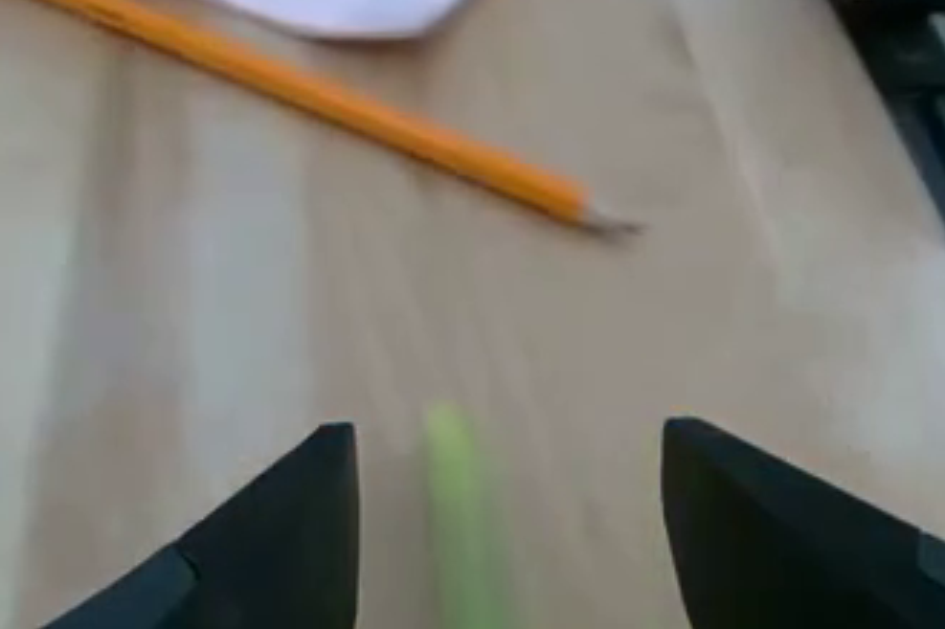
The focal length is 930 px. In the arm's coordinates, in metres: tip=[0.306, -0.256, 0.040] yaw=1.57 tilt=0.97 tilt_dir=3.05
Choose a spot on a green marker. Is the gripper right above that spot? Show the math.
Green marker: pixel (469, 567)
Spot straight below the gripper: (444, 575)
Offset right in the image ~ 0.004 m
Offset up in the image ~ 0.002 m
Image right, in the arm's axes = (cos(yaw), sin(yaw)) = (cos(1.57), sin(1.57)) = (0.001, 1.000)
Image up, in the arm's axes = (-sin(yaw), cos(yaw)) = (-1.000, 0.001)
Move = offset right * image right + offset up * image up = 0.004 * (0.001, 1.000) + 0.002 * (-1.000, 0.001) = (-0.002, 0.004) m
Target = tip + move = (0.306, -0.256) + (-0.002, 0.004) = (0.304, -0.252) m
Length of the move = sqrt((-0.002)**2 + 0.004**2) = 0.004 m
Lined up (within 0.02 m)? 0.004 < 0.02, so yes
